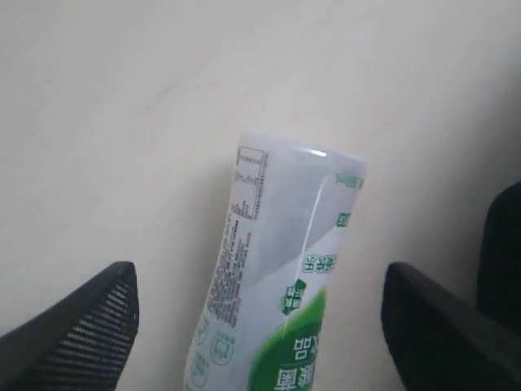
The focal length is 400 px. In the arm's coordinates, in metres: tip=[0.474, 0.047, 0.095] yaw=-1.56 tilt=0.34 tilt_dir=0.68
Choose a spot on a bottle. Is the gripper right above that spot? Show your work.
Bottle: at (277, 245)
Going straight down, the gripper lands at: (286, 247)
Offset right in the picture ≈ -0.004 m
Offset up in the picture ≈ 0.001 m
Picture right, in the arm's axes = (cos(yaw), sin(yaw)) = (cos(-1.56), sin(-1.56)) = (0.011, -1.000)
Picture up, in the arm's axes = (-sin(yaw), cos(yaw)) = (1.000, 0.011)
Move = offset right × picture right + offset up × picture up = -0.004 × (0.011, -1.000) + 0.001 × (1.000, 0.011) = (0.001, 0.004) m
Goal = tip + move = (0.474, 0.047) + (0.001, 0.004) = (0.475, 0.051) m
Distance to move = √(0.001² + 0.004²) = 0.004 m
Lined up (within 0.02 m)? 0.004 < 0.02, so yes
